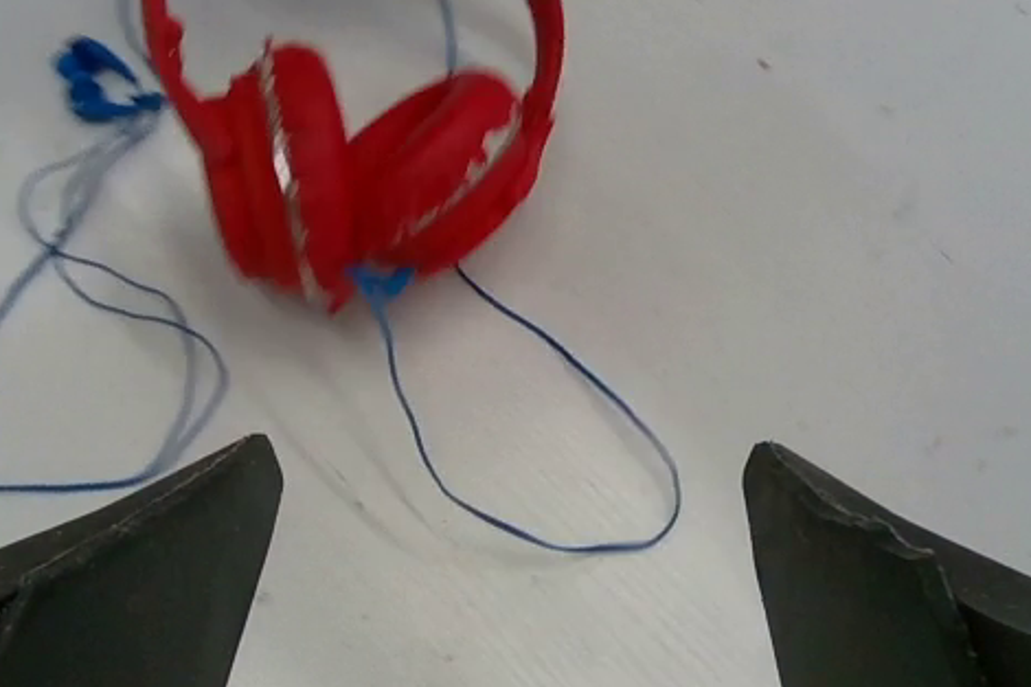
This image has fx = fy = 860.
- Measure how far the headphones located at (360,137) and the plug located at (97,75) are from each other. Use millimeters. Roughly is fine. Return JSON.
- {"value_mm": 171}
- Need depth of the plug from the camera. Use millimeters. Roughly is fine. Return JSON.
- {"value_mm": 391}
- What's the grasp width for the plug, in millimeters? Roughly is fine. Return JSON.
- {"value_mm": 46}
- Depth to the headphones, please. Use millimeters. Roughly is fine. Return JSON.
- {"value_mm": 306}
